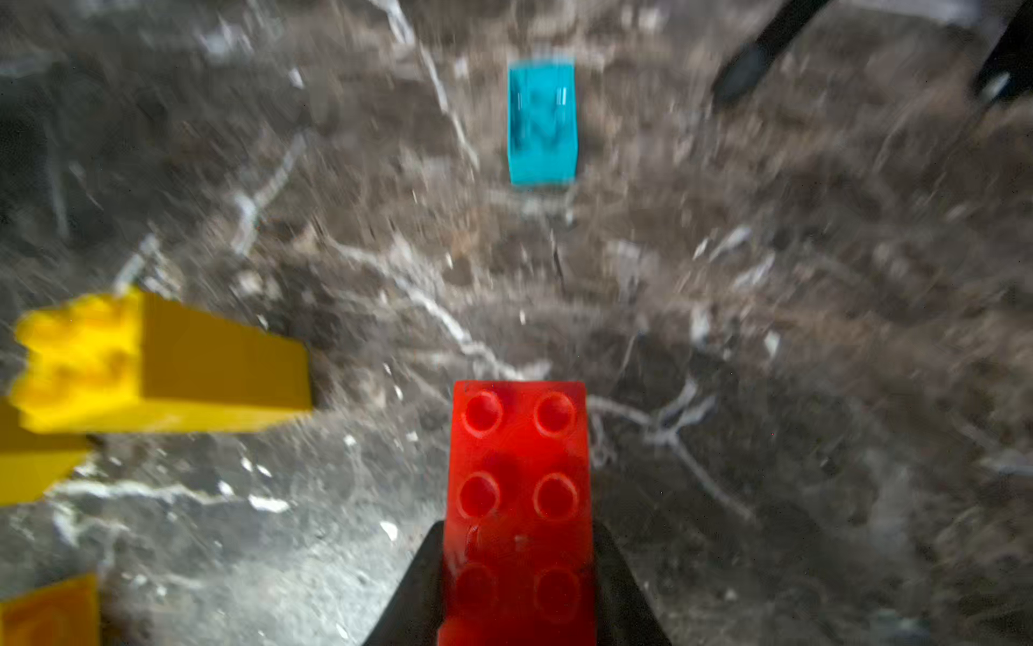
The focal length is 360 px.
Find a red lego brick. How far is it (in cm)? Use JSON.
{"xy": [518, 519], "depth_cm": 7.5}
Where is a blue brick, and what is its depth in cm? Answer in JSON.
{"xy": [543, 104], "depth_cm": 17.2}
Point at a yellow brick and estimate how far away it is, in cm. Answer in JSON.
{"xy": [138, 364], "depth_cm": 10.0}
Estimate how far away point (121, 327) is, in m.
0.102
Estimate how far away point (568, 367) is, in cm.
16.5
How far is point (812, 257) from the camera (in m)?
0.166
